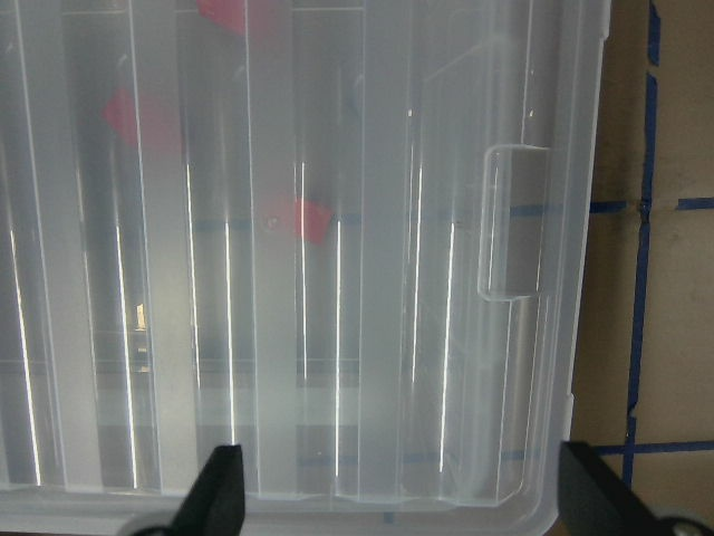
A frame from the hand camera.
Input: What distance separates the spot at [675, 506] from the camera?
[1] 12.9 inches [2] 20.4 inches [3] 5.1 inches [4] 8.1 inches
Output: 2
Input: Is it the spot at [587, 509] or the spot at [666, 172] that's farther from the camera?
[1] the spot at [587, 509] [2] the spot at [666, 172]
Output: 2
Input: What distance is the spot at [624, 127] from the camera at?
[1] 24.9 inches [2] 17.8 inches
Output: 2
Input: Which one is deeper in the image, the spot at [655, 390] or the spot at [169, 516]?
[1] the spot at [169, 516] [2] the spot at [655, 390]
Output: 2
Input: Depth reading at the spot at [616, 96]?
[1] 32.3 inches [2] 17.6 inches [3] 9.6 inches [4] 5.2 inches
Output: 2
